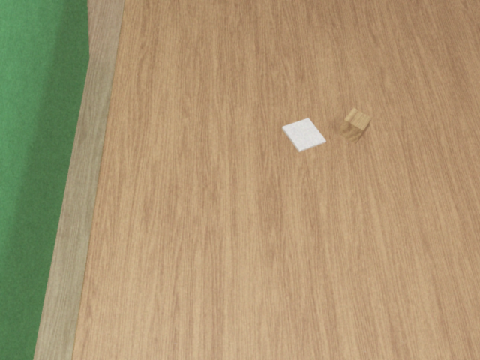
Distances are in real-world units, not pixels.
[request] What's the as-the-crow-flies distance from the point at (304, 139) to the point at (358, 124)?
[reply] roughly 0.10 m
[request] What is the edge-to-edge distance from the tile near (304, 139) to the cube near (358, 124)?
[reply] roughly 0.03 m
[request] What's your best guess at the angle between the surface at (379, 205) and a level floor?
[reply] roughly 0°
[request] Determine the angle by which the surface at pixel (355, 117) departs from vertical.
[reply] roughly 90°
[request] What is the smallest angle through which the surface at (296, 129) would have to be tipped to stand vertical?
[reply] roughly 90°
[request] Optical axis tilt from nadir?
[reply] roughly 37°
